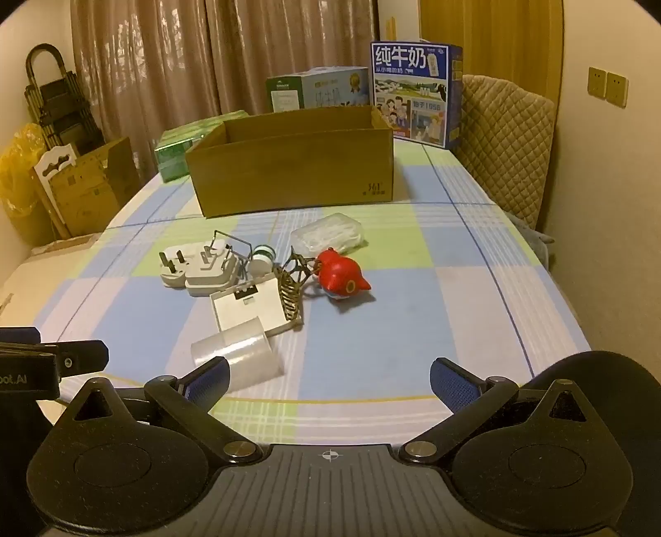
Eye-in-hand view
If both were moved onto an empty tray, which would take up more of its surface, the red bird toy or the brown cardboard box at pixel (313, 157)?
(1) the red bird toy
(2) the brown cardboard box
2
Photographed from the same distance, which would take up fewer pixels in the image, the brown cardboard box at pixel (313, 157) or the red bird toy?
(1) the brown cardboard box
(2) the red bird toy
2
